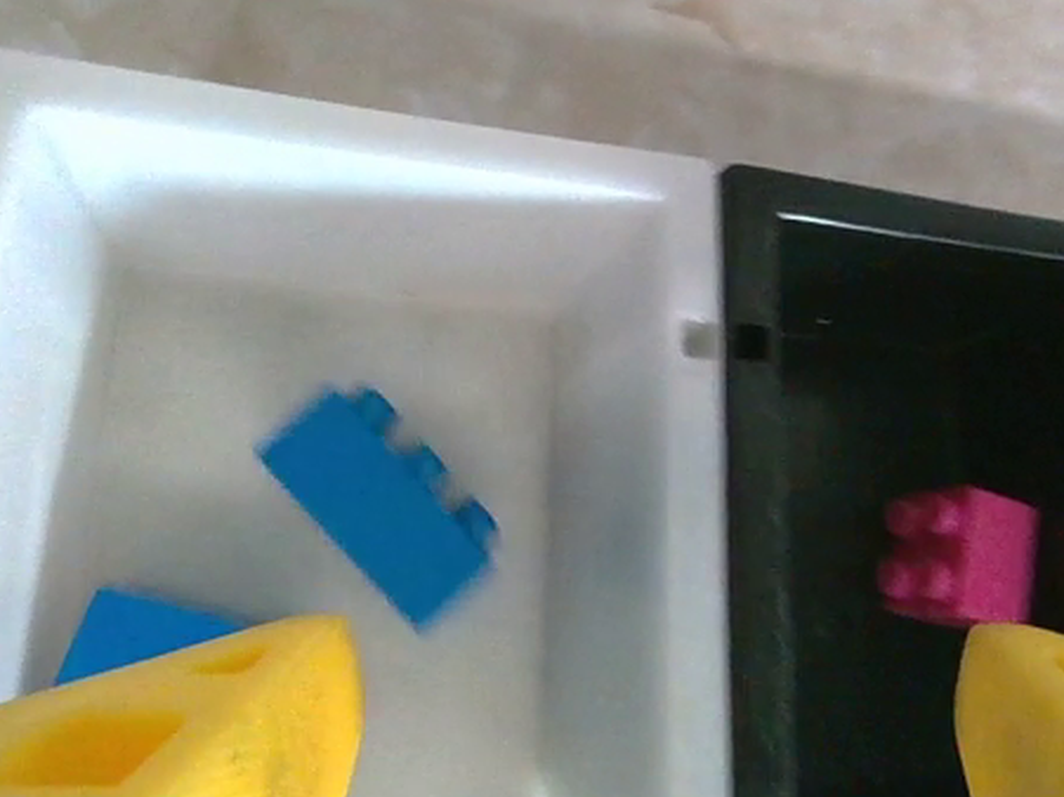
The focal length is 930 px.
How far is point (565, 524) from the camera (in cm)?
21.3
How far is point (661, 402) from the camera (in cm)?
16.2
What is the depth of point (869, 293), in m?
0.221
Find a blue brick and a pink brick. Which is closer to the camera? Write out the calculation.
Blue brick: pixel (376, 498), depth ≈ 18.1 cm
Pink brick: pixel (959, 569), depth ≈ 22.7 cm
Compare the depths: 18.1 < 22.7
Closer: blue brick
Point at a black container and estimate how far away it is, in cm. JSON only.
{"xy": [928, 345], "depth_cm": 26.2}
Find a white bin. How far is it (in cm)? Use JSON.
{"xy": [156, 258], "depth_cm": 19.3}
